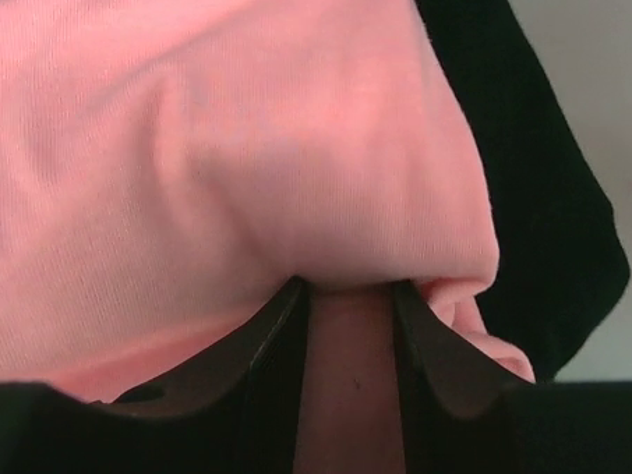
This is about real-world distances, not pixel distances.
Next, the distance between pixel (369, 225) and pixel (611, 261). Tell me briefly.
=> Approximately 88 mm.
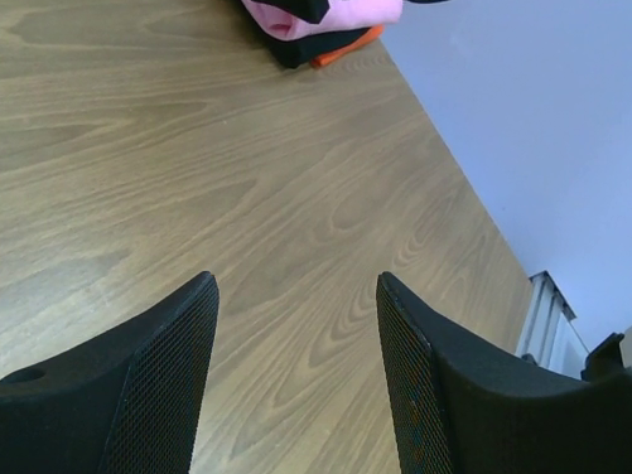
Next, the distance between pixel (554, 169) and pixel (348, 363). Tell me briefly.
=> Approximately 501 mm.
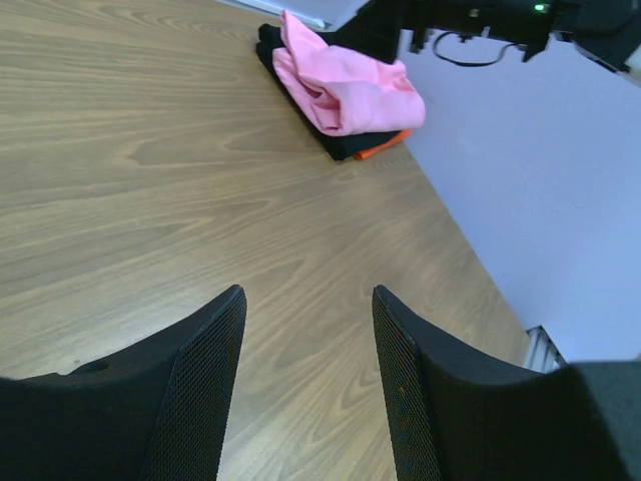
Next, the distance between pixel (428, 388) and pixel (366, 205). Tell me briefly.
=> Approximately 490 mm.
